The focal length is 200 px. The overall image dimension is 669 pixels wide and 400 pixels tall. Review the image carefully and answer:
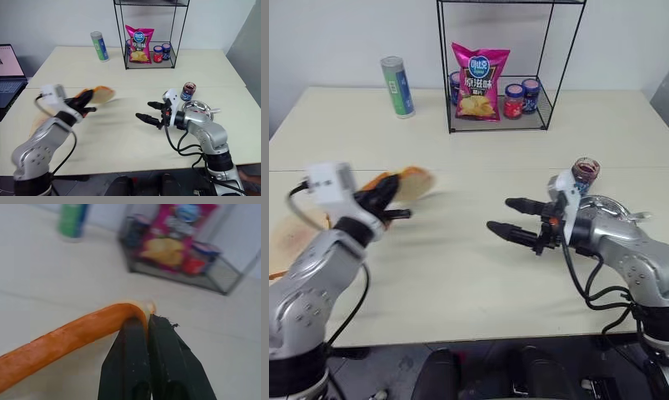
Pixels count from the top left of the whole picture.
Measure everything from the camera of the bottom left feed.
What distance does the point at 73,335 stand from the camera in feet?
0.28

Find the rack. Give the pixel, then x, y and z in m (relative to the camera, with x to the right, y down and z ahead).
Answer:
(187,262), at (0.154, -0.107, 0.545)

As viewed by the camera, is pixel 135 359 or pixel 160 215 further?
pixel 160 215

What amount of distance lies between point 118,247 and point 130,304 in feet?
1.51

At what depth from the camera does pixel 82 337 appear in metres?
0.09

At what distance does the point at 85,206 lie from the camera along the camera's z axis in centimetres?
41.6

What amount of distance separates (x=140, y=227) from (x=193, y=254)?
0.517ft

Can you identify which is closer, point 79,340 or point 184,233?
point 79,340

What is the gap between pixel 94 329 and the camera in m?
0.09

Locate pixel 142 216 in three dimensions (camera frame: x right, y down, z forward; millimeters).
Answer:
(31, -223, 516)

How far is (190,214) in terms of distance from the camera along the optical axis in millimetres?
443

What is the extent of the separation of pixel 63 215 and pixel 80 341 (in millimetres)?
404

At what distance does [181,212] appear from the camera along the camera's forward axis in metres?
0.44

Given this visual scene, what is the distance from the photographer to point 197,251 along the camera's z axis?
52.5 centimetres

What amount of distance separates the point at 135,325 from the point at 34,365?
0.147 feet

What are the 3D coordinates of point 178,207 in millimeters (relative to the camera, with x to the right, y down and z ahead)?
(104, -204, 430)

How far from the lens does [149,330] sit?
8.3 cm

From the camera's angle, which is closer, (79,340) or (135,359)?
(135,359)
